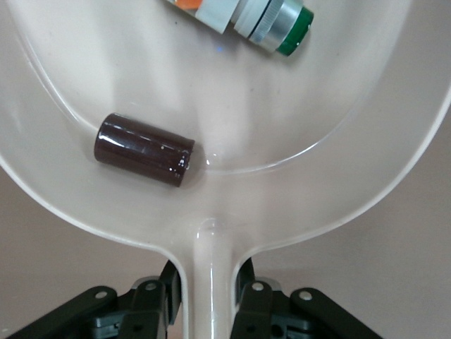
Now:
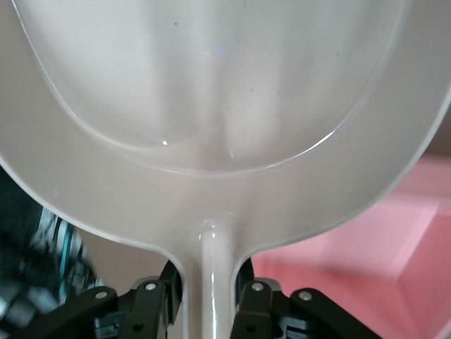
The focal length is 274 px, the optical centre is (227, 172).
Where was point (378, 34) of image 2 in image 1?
out of view
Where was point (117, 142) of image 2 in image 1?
out of view
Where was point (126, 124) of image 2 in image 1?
out of view
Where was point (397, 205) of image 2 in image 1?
out of view
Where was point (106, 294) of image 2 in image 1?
on the gripper
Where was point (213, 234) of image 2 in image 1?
moved
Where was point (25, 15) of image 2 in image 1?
out of view
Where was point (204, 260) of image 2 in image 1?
moved
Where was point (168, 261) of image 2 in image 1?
on the gripper
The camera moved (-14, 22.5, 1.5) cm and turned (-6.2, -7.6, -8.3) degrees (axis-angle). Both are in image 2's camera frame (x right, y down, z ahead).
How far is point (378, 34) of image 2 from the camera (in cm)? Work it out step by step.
In image 1: out of view, so can't triangulate
Estimated depth: about 14.1 cm
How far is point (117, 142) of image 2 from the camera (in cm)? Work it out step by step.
In image 1: out of view, so can't triangulate
Estimated depth: about 17.0 cm
